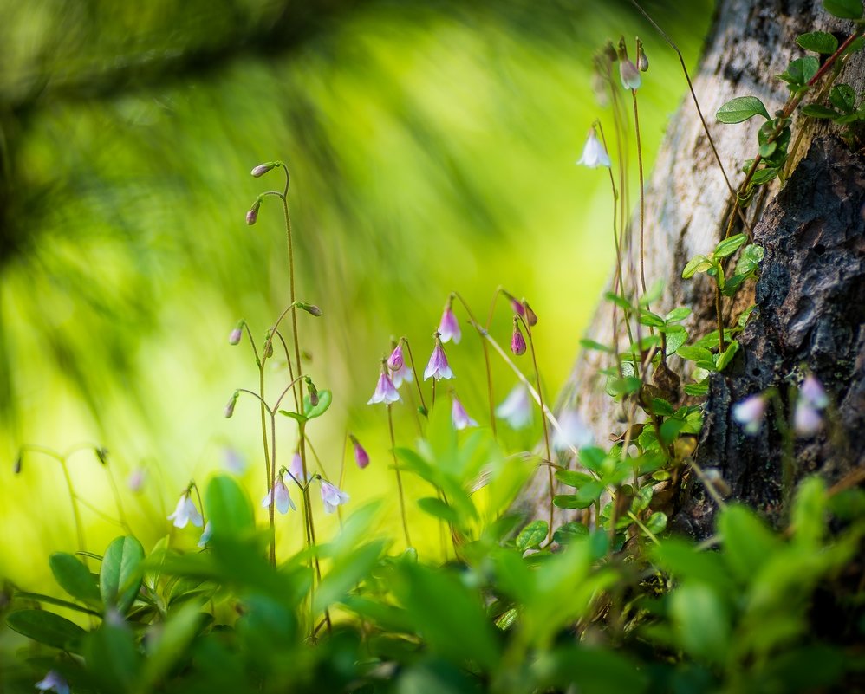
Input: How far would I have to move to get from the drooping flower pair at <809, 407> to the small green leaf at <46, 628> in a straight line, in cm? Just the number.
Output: 16.8
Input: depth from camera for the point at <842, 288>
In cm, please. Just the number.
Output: 22.1
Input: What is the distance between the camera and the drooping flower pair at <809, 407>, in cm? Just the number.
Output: 20.2
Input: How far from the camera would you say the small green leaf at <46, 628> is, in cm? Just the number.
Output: 21.1
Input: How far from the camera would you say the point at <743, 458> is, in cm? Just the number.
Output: 22.8
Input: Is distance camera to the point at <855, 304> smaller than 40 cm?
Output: yes
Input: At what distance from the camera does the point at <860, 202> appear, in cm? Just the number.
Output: 23.1
